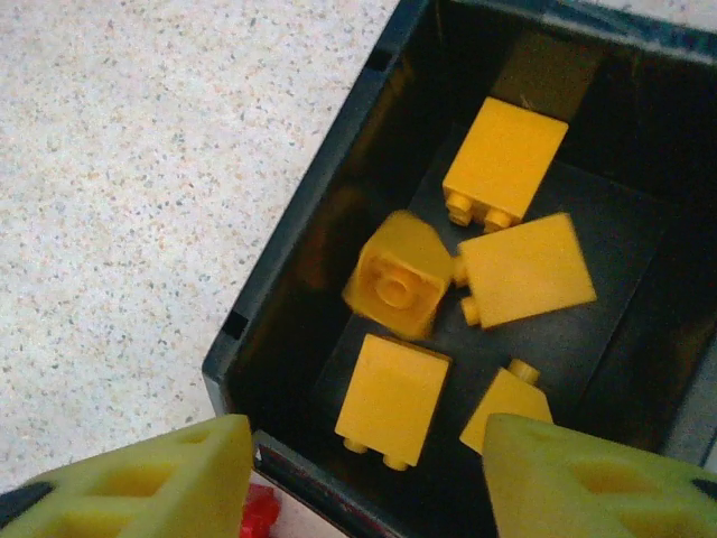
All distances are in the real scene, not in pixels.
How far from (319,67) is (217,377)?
17.2 centimetres

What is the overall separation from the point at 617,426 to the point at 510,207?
0.08m

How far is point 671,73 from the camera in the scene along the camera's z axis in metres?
0.11

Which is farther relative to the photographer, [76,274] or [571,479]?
[76,274]

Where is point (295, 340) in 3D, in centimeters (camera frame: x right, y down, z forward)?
(-2.3, 2.4, 15.7)

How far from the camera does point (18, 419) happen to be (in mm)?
242

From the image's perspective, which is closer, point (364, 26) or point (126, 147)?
point (364, 26)

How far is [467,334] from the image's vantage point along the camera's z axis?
0.602ft

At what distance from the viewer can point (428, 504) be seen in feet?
0.52

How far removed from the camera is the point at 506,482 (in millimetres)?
82

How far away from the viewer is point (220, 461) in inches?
3.00

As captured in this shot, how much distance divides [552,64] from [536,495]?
0.12 meters

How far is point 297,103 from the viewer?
22.9cm

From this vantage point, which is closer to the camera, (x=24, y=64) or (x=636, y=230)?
(x=636, y=230)

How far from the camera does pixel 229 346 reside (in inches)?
5.04

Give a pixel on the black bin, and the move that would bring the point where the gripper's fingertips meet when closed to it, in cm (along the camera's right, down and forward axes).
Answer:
[297,240], offset (-2.0, -4.4, 3.5)

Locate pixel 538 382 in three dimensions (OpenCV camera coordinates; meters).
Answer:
(0.070, 0.043, 0.172)

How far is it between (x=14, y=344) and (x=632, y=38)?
32.3 centimetres
